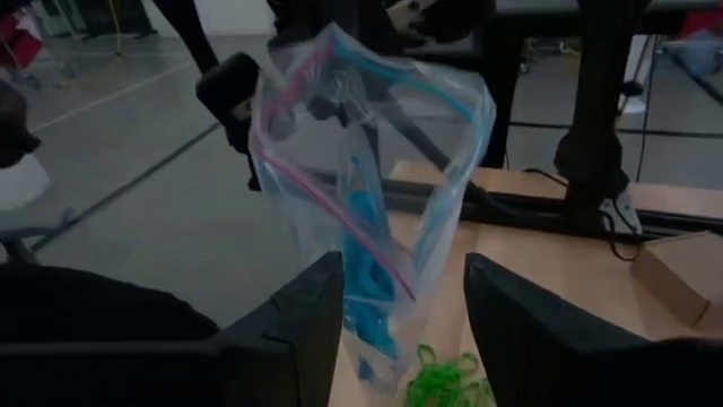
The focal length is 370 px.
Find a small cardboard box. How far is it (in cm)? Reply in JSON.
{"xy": [679, 261], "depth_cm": 47.0}
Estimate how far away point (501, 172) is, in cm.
75.3
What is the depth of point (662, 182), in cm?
184.4
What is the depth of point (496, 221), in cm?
63.2
